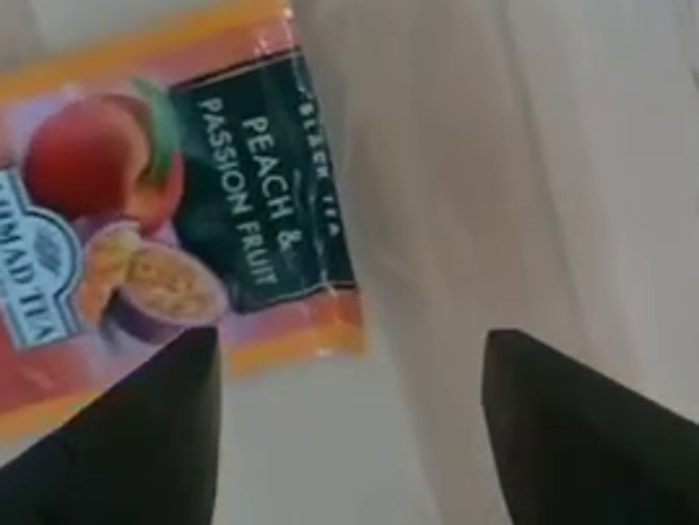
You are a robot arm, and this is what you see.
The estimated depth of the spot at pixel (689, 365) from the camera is 169mm.
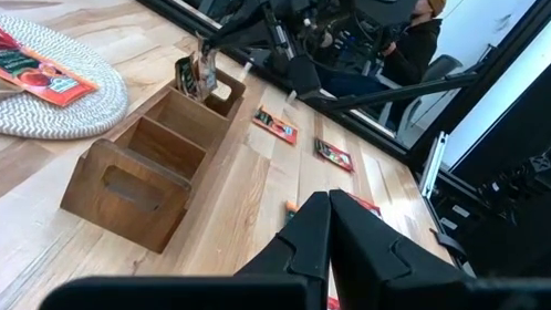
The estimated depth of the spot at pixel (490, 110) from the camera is 3085mm.
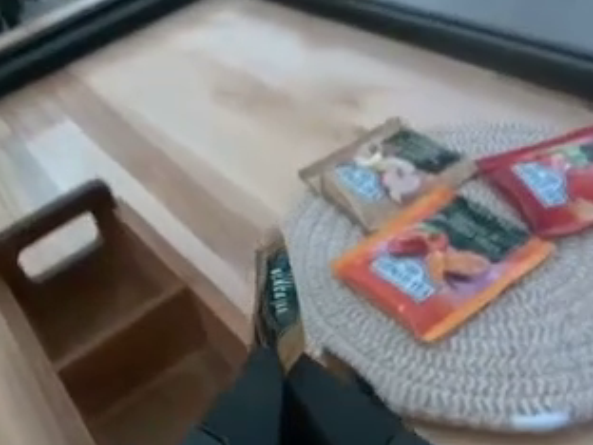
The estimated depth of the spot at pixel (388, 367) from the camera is 253mm.
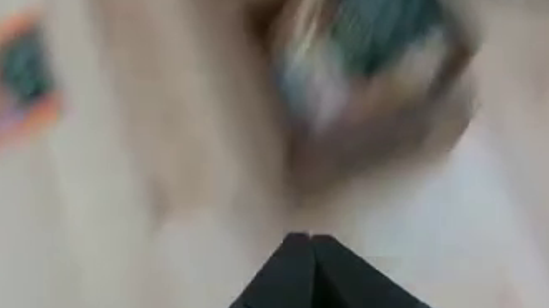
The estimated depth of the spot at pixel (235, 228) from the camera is 250mm.
